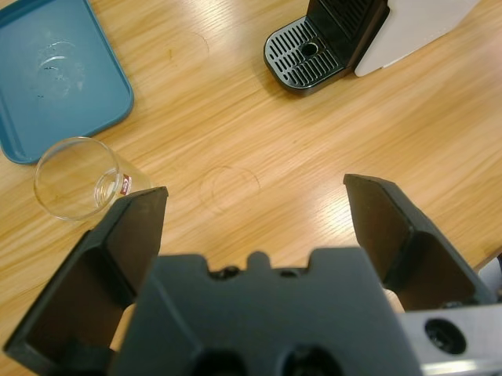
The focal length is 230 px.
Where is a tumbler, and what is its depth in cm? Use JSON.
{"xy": [74, 178], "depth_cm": 28.0}
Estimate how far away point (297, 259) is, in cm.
27.4
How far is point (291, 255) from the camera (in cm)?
27.4
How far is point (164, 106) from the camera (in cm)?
29.5
